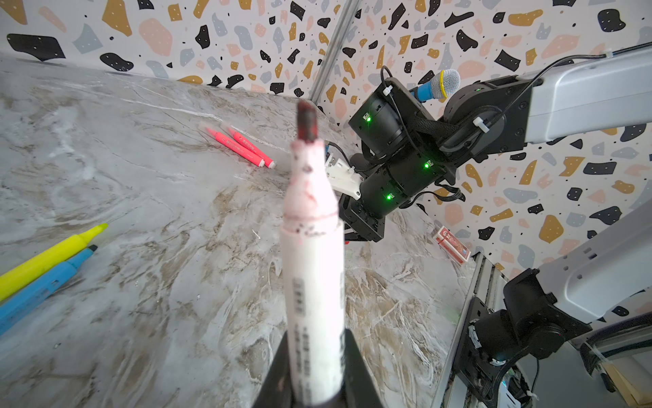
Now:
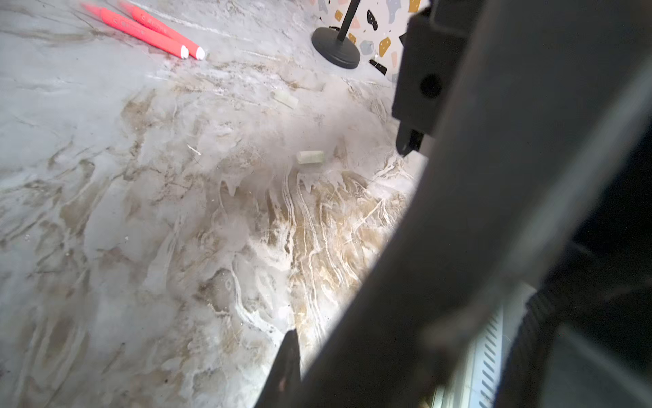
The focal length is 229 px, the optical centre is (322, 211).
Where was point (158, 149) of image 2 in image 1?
[232, 230]
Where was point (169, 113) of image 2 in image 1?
[244, 204]
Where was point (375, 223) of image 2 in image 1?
[391, 323]
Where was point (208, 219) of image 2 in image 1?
[257, 292]
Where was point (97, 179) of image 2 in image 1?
[189, 246]
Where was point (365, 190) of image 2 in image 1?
[384, 289]
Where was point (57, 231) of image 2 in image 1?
[156, 282]
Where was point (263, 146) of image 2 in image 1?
hidden
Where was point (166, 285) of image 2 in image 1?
[218, 343]
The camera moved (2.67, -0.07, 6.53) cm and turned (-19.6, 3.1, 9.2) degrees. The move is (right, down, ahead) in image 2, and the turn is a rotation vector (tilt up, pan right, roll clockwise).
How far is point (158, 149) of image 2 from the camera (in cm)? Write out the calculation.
In image 1: (232, 230)
Lens distortion: small
Without the rotation = (232, 230) rotated by (19.6, -3.1, -9.2) degrees = (213, 166)
Parallax in x = 213 − 158 = 55 px
Pixels from centre = 213 − 322 = -109 px
Depth = (focal length × move right − pixels from centre × move ahead) / parallax = (229 × 2.67 − (-109) × 6.53) / 55 = (611.43 − (-711.77)) / 55 = 1323.2 / 55 = 24.1 cm
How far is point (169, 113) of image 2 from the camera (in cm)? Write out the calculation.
In image 1: (244, 204)
Lens distortion: small
Without the rotation = (244, 204) rotated by (19.6, -3.1, -9.2) degrees = (218, 136)
Parallax in x = 218 − 169 = 49 px
Pixels from centre = 218 − 322 = -104 px
Depth = (focal length × move right − pixels from centre × move ahead) / parallax = (229 × 2.67 − (-104) × 6.53) / 49 = (611.43 − (-679.12)) / 49 = 1290.55 / 49 = 26.3 cm
